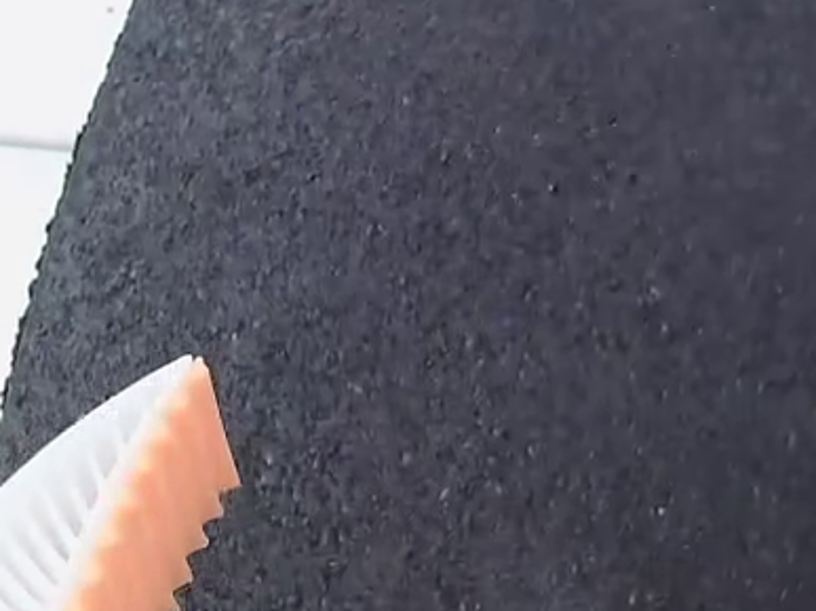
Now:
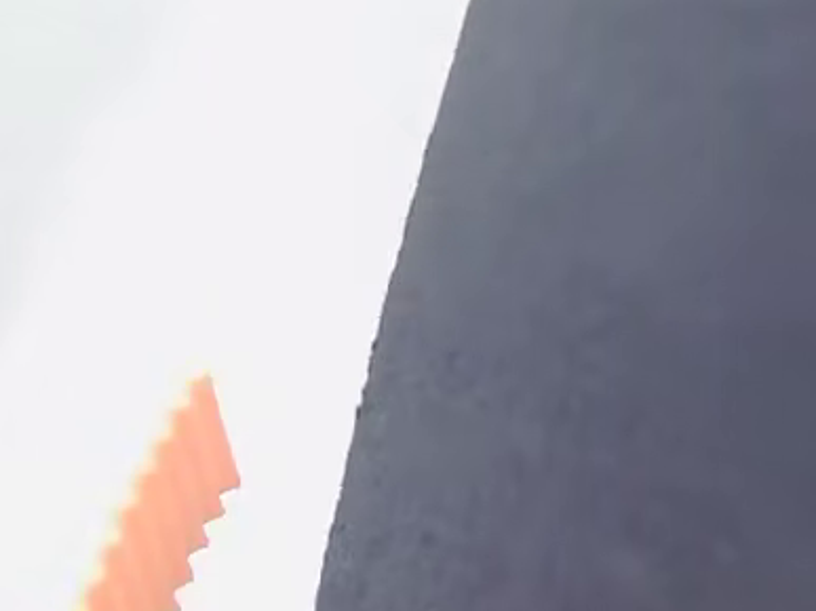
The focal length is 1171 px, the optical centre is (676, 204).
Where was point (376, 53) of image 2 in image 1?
out of view
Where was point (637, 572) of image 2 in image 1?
[657, 1]
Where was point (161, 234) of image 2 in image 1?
out of view
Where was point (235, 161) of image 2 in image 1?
out of view
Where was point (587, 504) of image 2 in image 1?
out of view
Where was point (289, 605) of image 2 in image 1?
[92, 35]
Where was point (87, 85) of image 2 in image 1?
out of view
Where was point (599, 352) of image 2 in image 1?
out of view
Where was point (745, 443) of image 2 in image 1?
out of view
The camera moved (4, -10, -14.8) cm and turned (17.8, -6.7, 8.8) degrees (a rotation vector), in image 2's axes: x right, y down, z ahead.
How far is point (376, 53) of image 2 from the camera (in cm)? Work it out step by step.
Match in image 1: out of view, so can't triangulate
Depth by eye ≈ 68.9 cm
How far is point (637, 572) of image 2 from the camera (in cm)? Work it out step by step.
Match in image 1: (657, 1)
Lens distortion: too large to triangulate
Depth by eye ≈ 40.8 cm
